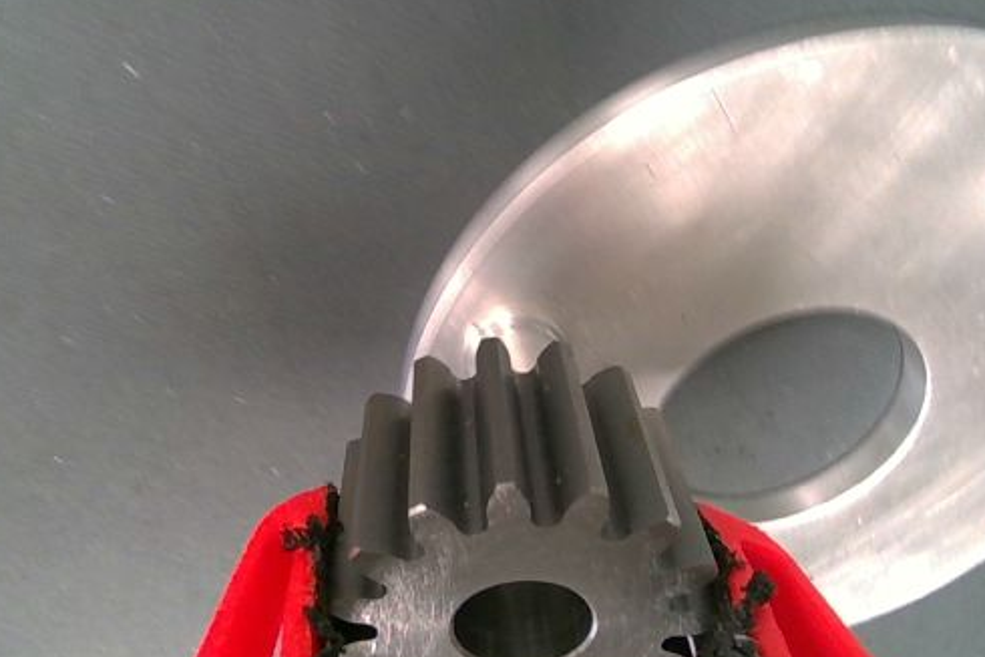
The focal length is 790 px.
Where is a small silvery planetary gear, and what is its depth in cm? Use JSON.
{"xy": [525, 555], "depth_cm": 7.5}
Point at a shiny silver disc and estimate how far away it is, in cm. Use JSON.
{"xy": [873, 173], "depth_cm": 11.3}
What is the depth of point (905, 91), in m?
0.107
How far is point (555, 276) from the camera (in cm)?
11.8
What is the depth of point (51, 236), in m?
0.112
